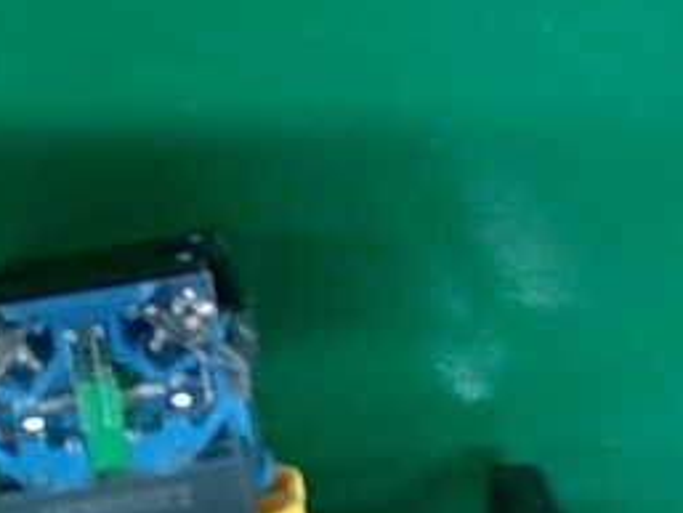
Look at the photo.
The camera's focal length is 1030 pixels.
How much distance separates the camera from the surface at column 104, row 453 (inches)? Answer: ~4.8 inches
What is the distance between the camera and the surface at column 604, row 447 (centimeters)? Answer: ~15.4 centimeters
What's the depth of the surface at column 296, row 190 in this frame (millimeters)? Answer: ~142 millimeters
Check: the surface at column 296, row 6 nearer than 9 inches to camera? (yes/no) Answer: Yes
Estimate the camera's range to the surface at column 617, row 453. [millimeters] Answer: ~155 millimeters
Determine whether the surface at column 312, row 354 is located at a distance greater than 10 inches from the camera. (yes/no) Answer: No
